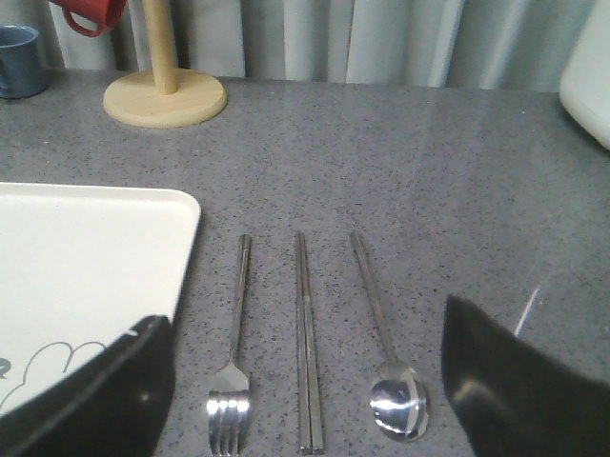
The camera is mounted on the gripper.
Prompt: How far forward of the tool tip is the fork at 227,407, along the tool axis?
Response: 0.125 m.

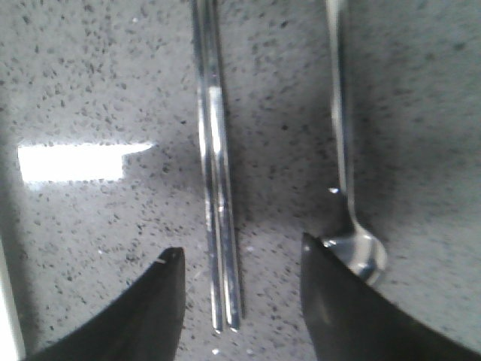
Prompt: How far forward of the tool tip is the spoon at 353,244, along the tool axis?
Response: 0.054 m.

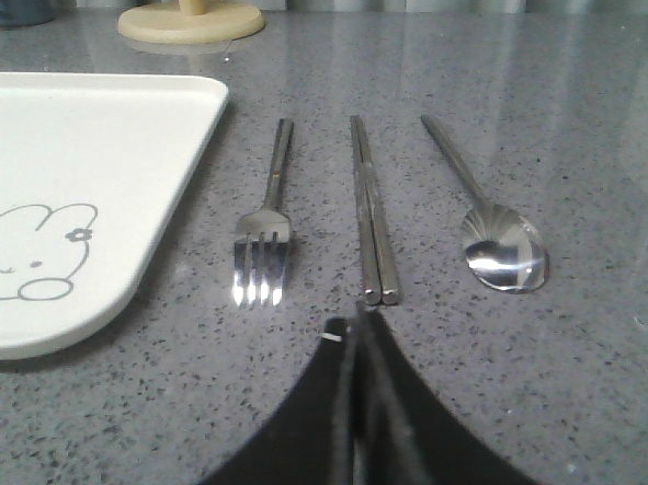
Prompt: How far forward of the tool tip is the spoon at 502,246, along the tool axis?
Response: 0.125 m.

